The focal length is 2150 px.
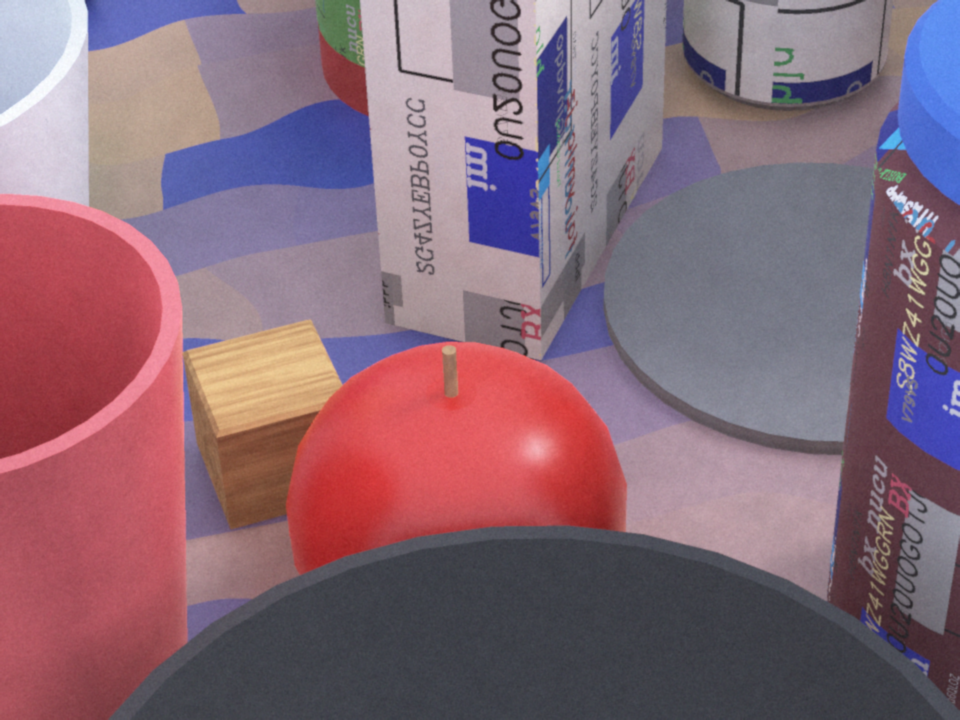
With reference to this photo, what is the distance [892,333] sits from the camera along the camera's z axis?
1.142 feet

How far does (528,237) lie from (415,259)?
0.03 meters

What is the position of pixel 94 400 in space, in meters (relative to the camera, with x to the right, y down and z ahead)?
(-0.069, 0.007, 0.383)

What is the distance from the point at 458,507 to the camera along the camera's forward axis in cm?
37.2

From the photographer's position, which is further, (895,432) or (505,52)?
(505,52)

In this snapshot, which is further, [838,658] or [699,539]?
[699,539]

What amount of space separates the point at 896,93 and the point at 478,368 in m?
0.21

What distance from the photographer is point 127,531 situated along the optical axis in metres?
0.34

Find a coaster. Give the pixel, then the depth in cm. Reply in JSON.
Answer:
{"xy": [748, 301], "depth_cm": 48.6}

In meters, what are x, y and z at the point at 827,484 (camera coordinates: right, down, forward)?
(0.072, 0.026, 0.447)

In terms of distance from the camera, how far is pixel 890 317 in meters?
0.35

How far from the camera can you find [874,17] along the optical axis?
53.5 cm

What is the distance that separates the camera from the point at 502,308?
472 millimetres

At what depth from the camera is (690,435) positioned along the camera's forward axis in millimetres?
459

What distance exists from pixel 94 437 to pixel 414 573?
0.216 feet

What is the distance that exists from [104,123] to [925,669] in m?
0.27

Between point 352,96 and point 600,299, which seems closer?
point 600,299

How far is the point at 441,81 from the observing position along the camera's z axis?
0.44m
